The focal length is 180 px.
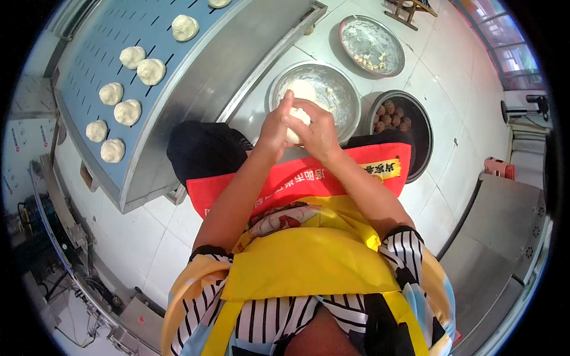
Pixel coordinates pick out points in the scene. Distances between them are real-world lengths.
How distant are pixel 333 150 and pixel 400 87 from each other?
92.0 centimetres

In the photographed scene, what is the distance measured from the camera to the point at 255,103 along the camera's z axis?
76.2 cm

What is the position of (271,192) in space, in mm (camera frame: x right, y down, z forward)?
(-21, 43, 470)

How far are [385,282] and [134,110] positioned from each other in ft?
1.923

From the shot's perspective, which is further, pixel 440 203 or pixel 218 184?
pixel 440 203

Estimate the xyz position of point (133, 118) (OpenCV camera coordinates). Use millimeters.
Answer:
(-354, -140, 317)

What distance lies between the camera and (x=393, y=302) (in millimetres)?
147

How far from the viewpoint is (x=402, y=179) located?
1.299 ft

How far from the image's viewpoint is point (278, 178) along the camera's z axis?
49.9 cm

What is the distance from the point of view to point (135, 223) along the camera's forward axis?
2.994 feet

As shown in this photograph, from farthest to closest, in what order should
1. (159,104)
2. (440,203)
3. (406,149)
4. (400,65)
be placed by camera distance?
(440,203)
(400,65)
(406,149)
(159,104)

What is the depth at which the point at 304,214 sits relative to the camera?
1.243 ft

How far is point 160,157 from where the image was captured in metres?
0.420

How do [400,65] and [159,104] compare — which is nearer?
[159,104]

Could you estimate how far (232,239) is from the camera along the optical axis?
31.0 cm

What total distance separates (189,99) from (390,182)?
21.28 inches

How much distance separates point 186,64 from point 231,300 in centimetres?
41.6

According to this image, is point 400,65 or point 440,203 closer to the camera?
point 400,65

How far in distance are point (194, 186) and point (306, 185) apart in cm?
28.2

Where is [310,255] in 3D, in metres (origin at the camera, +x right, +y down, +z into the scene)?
(0.041, 0.107, 0.229)

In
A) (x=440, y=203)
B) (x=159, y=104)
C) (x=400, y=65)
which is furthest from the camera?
(x=440, y=203)

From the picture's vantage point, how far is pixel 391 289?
166mm

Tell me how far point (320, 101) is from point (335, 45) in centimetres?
34.3
